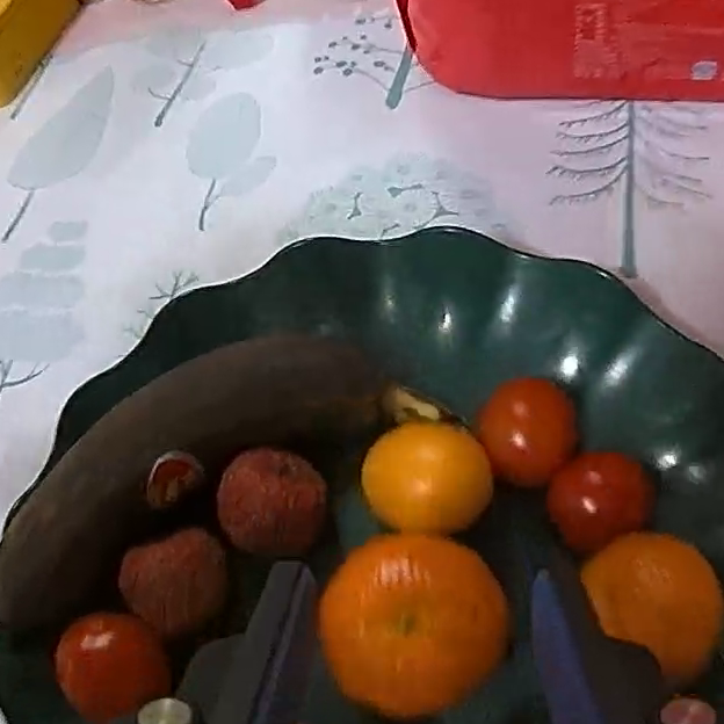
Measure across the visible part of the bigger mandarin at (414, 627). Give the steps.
Actual span ≈ 4.5 cm
Edges: (374, 537), (450, 707)
Span in pixels = √((450 - 374)² + (707 - 537)²) = 186 px
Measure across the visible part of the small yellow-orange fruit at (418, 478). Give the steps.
Actual span ≈ 3.6 cm
Edges: (360, 478), (493, 478)
Span in pixels = 493 - 360 = 133 px
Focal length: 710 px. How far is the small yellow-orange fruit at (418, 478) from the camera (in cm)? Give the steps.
Depth = focal length × actual span / span in pixels = 710 × 3.6 / 133 = 19.2 cm
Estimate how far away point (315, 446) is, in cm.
20.5
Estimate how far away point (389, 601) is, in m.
0.159
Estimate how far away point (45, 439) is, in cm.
24.4
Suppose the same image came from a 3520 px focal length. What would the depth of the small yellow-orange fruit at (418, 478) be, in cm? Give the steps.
Depth = focal length × actual span / span in pixels = 3520 × 3.6 / 133 = 95.3 cm
